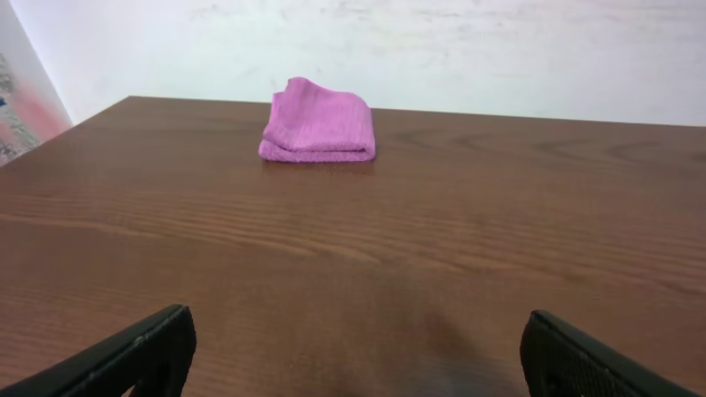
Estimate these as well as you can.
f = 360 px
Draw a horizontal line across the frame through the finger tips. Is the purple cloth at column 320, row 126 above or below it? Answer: The purple cloth at column 320, row 126 appears above the finger tips in the frame.
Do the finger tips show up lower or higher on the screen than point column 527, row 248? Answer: The finger tips are lower in the picture.
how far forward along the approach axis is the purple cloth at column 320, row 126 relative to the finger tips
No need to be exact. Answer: The purple cloth at column 320, row 126 is 42 centimeters ahead.
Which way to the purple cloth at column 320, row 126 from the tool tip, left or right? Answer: Left, no doubt.
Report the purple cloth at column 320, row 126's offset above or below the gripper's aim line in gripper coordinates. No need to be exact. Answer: The gripper should go 6 centimeters down.
